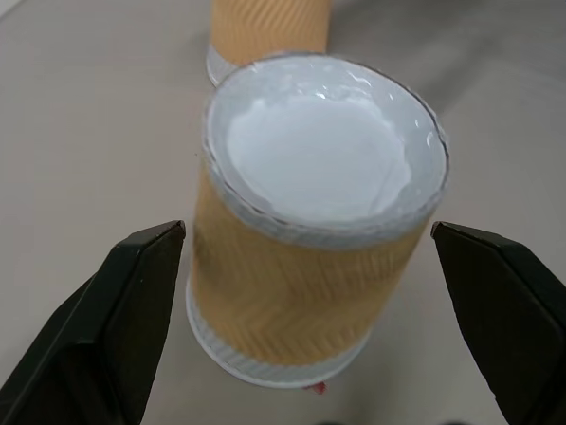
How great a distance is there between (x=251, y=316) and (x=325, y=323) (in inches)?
0.74

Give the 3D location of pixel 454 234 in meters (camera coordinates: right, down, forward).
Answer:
(0.041, 0.005, 0.089)

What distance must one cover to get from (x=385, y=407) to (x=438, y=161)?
0.258ft

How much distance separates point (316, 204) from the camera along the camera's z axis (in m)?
0.078

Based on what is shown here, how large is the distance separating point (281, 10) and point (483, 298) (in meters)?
0.150

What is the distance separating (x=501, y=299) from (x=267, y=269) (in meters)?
0.047

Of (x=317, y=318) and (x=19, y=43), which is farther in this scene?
(x=19, y=43)

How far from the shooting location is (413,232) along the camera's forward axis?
0.289 feet

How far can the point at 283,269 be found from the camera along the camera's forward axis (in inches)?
3.18

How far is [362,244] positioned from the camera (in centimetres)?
7.8

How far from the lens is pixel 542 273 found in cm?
7.0

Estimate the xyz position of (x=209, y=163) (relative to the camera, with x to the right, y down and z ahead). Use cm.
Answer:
(-1.6, -1.0, 7.9)

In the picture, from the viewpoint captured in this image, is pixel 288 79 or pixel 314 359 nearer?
pixel 288 79

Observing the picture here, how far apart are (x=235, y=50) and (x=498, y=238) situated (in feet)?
0.521

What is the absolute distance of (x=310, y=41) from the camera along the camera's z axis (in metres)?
0.187

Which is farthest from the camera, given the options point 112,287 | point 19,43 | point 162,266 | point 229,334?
point 19,43

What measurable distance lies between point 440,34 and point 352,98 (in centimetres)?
23.1

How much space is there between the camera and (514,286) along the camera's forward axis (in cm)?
6.9

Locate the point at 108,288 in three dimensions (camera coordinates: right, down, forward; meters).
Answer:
(-0.030, 0.013, 0.064)

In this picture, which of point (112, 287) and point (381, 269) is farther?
point (381, 269)

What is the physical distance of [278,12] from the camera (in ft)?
0.563

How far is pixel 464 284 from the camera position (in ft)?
0.282

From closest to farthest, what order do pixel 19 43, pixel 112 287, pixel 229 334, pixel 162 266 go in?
pixel 112 287
pixel 162 266
pixel 229 334
pixel 19 43
